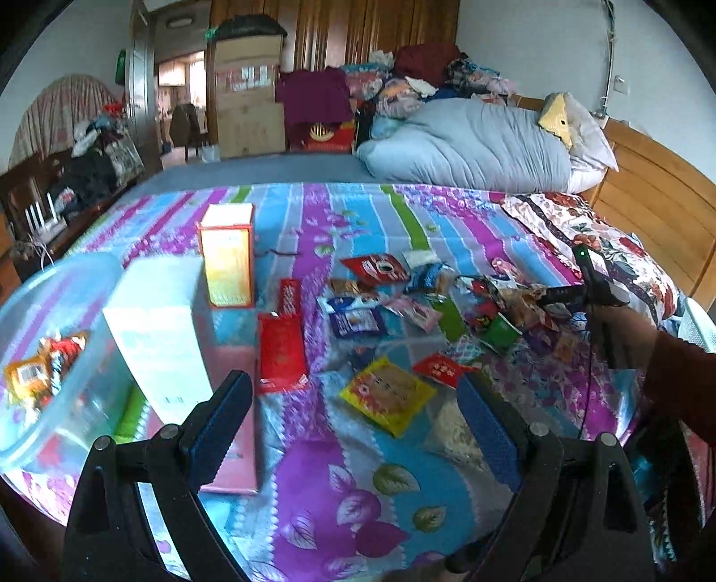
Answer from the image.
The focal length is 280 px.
shallower of the spot at <156, 340> and the flat red packet at <282, 354>	the spot at <156, 340>
depth at the grey quilt at <470, 148>	33.7 inches
the spot at <299, 167> vs the yellow packet at <387, 394> depth delta	28.3 inches
